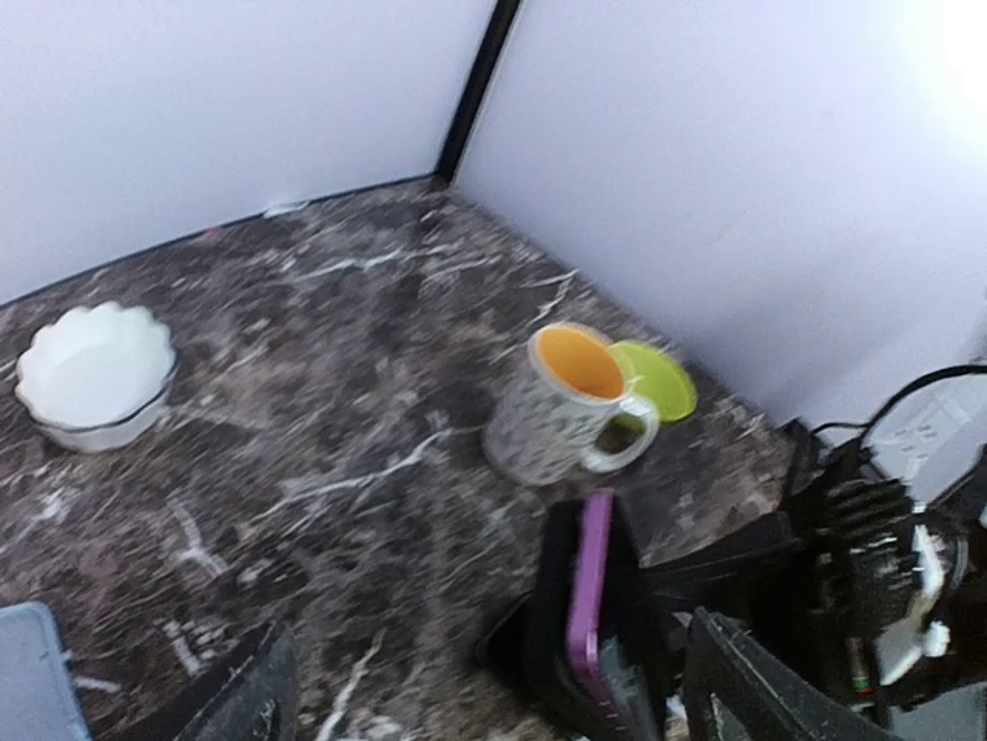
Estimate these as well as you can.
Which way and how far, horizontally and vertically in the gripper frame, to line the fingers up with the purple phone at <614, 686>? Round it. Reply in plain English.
The gripper should go 0.04m right and 0.06m down.
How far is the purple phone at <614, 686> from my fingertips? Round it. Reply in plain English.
Approximately 0.08m.
